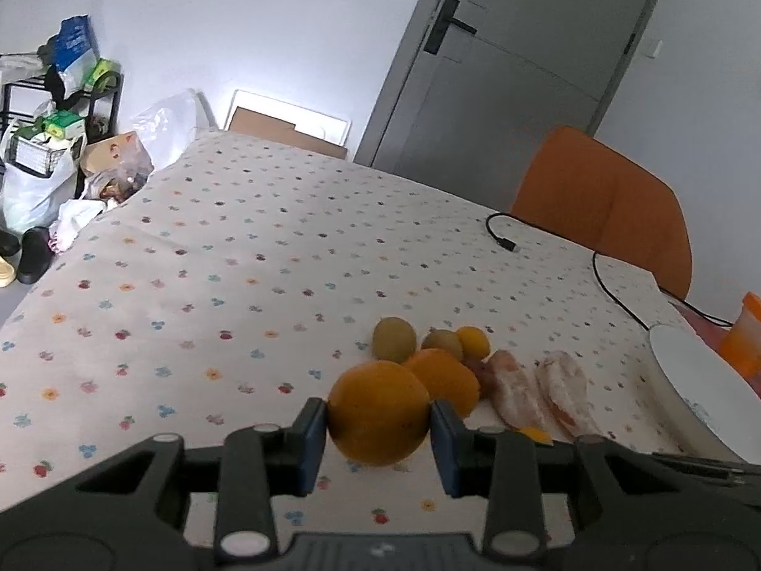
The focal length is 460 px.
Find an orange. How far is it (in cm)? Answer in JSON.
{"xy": [377, 401], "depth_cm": 14.0}
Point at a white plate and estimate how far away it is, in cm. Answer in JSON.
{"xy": [718, 416], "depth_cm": 37.0}
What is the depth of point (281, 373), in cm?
23.1
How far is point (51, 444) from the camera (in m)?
0.143
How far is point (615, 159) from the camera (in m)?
0.827
